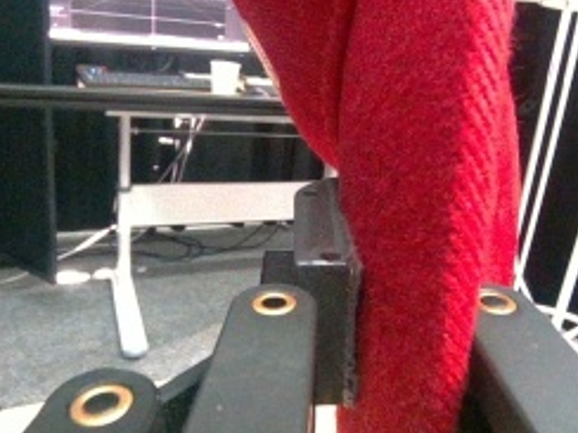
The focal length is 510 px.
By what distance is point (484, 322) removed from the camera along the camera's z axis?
0.237 feet

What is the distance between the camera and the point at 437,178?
6.7 cm

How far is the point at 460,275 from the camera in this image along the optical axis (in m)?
0.068

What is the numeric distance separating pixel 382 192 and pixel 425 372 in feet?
0.086

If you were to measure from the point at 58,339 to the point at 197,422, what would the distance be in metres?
1.597

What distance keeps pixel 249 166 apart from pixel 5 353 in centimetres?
97.8

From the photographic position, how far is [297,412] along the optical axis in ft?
0.181

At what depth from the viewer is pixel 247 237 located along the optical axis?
2.263m

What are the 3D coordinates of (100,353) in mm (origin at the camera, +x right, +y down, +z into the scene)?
(-520, 380, 1441)

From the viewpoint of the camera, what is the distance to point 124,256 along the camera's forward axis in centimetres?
167.7

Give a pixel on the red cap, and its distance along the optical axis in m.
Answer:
(408, 159), 0.069 m

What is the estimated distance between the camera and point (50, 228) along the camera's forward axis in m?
1.498

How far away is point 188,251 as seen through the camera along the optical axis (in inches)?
81.54

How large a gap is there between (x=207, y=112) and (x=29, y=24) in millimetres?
596

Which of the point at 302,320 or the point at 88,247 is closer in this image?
the point at 302,320

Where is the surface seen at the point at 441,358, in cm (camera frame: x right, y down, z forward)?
(2.1, 2.0, 7.1)

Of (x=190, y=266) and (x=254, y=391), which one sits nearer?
(x=254, y=391)

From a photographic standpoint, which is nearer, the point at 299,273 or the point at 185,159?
the point at 299,273
